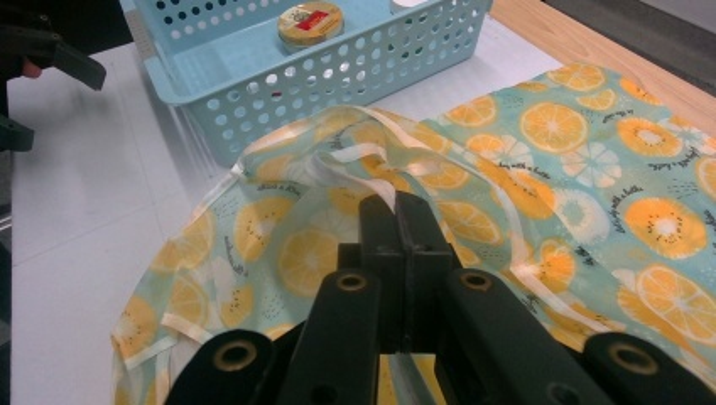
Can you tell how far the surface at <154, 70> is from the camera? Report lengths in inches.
About 10.2 in.
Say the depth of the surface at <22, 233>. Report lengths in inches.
About 11.4 in.
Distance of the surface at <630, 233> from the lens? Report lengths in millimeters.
About 248 mm.
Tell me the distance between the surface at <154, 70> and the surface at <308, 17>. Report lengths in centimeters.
About 18.4 cm.
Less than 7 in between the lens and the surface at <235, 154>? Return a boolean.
False
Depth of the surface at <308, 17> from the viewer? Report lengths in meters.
About 0.383 m.
